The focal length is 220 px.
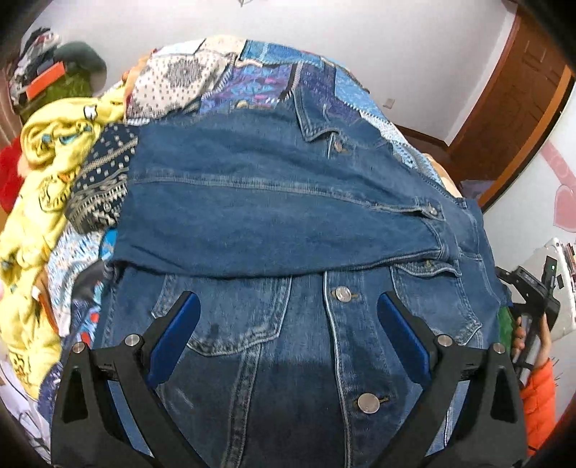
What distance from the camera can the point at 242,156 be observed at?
0.794 feet

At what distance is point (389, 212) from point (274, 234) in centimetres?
15.4

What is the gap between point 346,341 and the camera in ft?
0.488

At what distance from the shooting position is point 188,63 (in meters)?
0.389

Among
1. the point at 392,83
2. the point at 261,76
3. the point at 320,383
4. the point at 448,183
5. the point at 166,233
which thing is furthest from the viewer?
the point at 392,83

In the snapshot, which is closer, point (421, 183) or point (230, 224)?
point (230, 224)

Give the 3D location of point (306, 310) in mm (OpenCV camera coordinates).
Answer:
(15, 65, 177)

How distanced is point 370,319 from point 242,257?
0.127m

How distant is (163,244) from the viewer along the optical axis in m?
0.191

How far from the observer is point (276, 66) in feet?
1.522

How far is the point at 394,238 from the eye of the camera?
239 mm

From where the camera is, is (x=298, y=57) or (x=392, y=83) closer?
(x=298, y=57)

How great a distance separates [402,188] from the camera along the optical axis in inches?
11.40

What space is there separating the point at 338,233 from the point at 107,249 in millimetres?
290

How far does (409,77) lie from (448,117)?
66.5 cm

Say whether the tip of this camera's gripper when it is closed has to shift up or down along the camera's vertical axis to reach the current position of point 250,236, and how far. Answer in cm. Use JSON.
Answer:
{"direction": "up", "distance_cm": 3.1}

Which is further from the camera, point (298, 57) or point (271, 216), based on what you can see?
point (298, 57)

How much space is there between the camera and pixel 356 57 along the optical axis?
108.1 centimetres

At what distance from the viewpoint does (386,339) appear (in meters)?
0.155

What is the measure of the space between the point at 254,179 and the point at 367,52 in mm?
1506

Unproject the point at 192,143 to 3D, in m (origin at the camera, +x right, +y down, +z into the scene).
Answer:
(-0.115, -0.107, 0.233)

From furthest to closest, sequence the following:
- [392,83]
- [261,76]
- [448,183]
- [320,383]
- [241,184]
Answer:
1. [392,83]
2. [261,76]
3. [448,183]
4. [241,184]
5. [320,383]

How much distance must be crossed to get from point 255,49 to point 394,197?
601mm

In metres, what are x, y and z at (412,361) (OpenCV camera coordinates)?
(0.047, 0.049, 0.064)

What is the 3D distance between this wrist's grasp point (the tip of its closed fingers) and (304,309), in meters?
0.057

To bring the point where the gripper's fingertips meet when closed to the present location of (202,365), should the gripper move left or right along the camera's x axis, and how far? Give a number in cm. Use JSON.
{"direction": "left", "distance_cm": 5.9}

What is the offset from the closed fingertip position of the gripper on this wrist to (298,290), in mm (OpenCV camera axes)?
(9, 17, 61)
